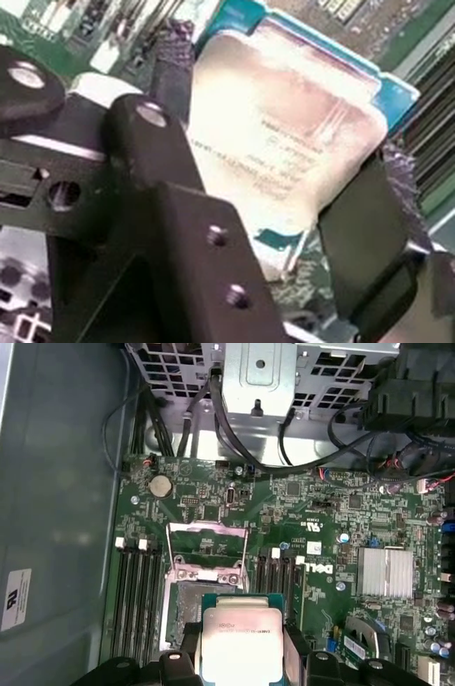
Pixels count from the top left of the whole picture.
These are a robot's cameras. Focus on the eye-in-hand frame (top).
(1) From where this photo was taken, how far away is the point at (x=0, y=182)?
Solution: 3.9 inches
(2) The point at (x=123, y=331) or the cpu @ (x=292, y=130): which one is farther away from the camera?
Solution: the cpu @ (x=292, y=130)
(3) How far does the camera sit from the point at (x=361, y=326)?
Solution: 5.1 inches
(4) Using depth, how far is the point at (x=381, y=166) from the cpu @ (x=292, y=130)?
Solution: 0.8 inches
